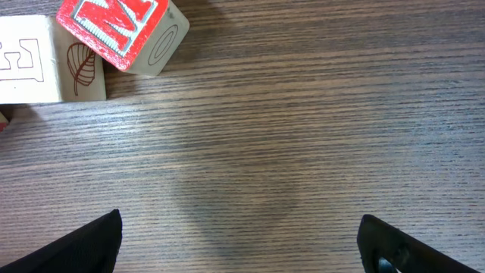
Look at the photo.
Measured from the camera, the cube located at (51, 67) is 3.4 inches away.
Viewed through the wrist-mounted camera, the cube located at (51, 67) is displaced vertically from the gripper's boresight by 2.2 inches up.
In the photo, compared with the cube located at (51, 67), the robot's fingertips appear lower.
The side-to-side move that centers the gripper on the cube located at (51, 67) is 2.7 inches left.
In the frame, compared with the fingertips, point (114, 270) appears lower.
